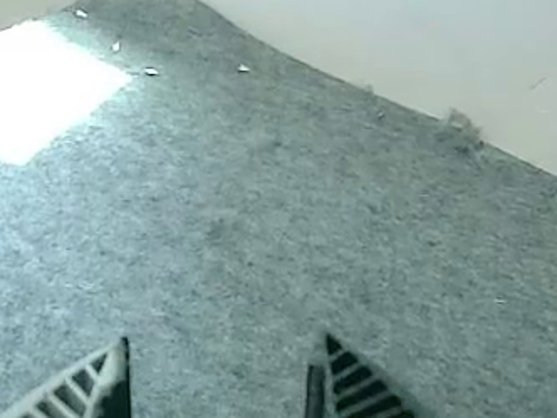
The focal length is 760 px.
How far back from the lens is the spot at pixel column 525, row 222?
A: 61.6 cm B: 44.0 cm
B

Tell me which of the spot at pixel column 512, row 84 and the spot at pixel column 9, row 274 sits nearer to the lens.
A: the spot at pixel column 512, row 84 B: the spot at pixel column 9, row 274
B

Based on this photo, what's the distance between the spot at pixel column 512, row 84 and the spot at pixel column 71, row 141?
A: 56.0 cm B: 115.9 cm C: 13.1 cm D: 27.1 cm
D

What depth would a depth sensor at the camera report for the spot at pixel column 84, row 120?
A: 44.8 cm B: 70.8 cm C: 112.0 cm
A

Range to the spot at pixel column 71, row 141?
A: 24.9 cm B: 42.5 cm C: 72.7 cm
B

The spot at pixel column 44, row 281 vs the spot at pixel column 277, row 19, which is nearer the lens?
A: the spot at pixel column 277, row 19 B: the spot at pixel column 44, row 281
B

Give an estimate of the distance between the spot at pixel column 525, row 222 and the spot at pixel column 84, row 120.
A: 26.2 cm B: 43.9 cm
A

